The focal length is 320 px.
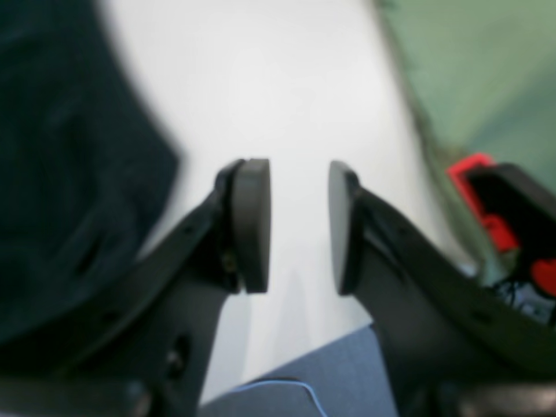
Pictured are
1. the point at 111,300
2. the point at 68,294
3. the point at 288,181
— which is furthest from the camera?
the point at 288,181

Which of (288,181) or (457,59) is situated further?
(457,59)

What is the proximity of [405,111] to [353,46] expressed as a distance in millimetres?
51

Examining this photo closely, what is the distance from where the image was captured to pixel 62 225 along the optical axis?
0.432ft

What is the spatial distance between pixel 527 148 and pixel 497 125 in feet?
0.09

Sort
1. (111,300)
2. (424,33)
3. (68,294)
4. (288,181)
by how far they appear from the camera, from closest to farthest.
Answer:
1. (111,300)
2. (68,294)
3. (288,181)
4. (424,33)

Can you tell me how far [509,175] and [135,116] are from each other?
7.32 inches

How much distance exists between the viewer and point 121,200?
0.13 metres

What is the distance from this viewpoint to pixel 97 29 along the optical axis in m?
0.16

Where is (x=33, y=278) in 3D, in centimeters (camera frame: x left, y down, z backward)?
(9.1, 2.6, -12.3)

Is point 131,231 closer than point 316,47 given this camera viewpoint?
Yes

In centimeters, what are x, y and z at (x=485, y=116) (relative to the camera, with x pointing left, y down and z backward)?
(-13.6, -6.1, -20.0)

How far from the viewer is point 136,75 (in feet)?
0.52

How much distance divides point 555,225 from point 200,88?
18.6 cm

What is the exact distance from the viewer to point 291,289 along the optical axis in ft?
0.49

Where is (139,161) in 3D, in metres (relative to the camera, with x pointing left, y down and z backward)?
(0.060, -0.020, -0.141)

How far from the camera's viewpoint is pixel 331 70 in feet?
0.61

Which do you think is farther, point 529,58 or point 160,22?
point 529,58

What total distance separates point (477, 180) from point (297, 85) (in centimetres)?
11.2

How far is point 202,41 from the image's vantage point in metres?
0.17

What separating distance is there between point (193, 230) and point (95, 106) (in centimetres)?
10.2

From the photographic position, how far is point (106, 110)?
14.8cm

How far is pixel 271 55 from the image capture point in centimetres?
17.9
